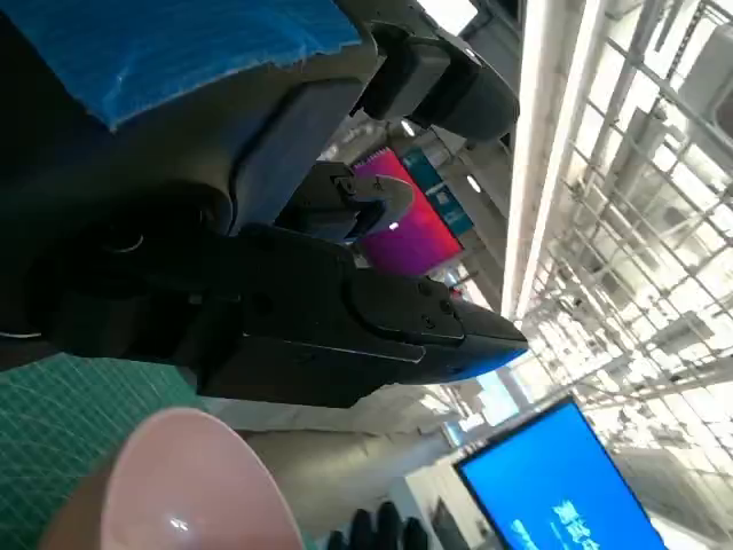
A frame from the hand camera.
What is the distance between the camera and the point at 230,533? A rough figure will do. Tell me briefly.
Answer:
Maybe 356mm.
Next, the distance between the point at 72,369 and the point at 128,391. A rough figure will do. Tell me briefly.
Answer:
approx 60mm
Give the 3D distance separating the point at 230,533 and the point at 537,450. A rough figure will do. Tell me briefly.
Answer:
Roughly 925mm in a straight line.
